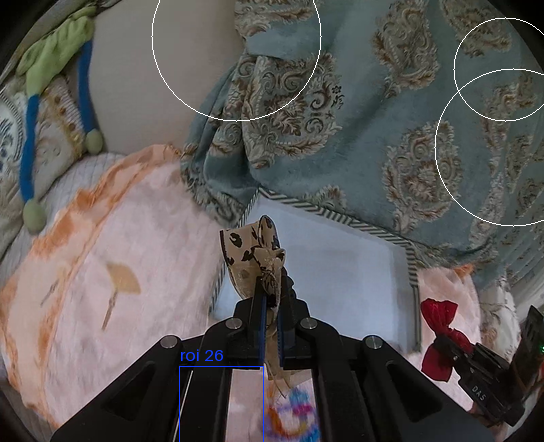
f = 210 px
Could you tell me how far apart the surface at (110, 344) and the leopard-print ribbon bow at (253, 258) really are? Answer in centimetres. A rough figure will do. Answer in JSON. {"value_cm": 24}
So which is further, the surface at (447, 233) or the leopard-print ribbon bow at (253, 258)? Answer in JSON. {"value": "surface at (447, 233)"}
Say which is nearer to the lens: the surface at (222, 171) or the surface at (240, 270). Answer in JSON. {"value": "surface at (240, 270)"}
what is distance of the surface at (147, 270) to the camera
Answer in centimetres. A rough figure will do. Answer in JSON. {"value_cm": 26}
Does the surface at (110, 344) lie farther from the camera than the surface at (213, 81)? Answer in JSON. {"value": false}
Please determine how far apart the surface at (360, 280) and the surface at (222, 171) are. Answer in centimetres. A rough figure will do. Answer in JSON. {"value_cm": 31}
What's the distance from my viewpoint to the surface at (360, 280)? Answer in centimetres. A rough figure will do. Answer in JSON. {"value_cm": 33}
